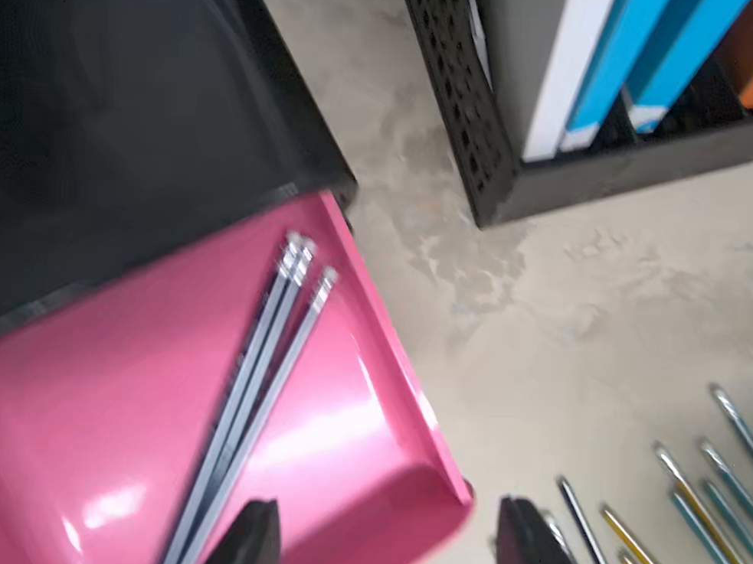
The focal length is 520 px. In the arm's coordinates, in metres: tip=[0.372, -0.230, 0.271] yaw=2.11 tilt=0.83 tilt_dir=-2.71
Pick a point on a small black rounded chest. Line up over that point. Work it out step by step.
Small black rounded chest: at (14, 67)
Going straight down, the gripper lands at: (355, 476)
Error right in the image ≈ -0.135 m
Error up in the image ≈ 0.139 m
Image right, in the arm's axes = (cos(yaw), sin(yaw)) = (cos(2.11), sin(2.11)) = (-0.513, 0.858)
Image up, in the arm's axes = (-sin(yaw), cos(yaw)) = (-0.858, -0.513)
Move = error right × image right + error up × image up = -0.135 × (-0.513, 0.858) + 0.139 × (-0.858, -0.513) = (-0.050, -0.187) m
Target = tip + move = (0.372, -0.230) + (-0.050, -0.187) = (0.322, -0.417) m
Distance to move = √((-0.050)² + (-0.187)²) = 0.194 m
Already lined up (within 0.02 m)? 0.194 ≥ 0.02, so no
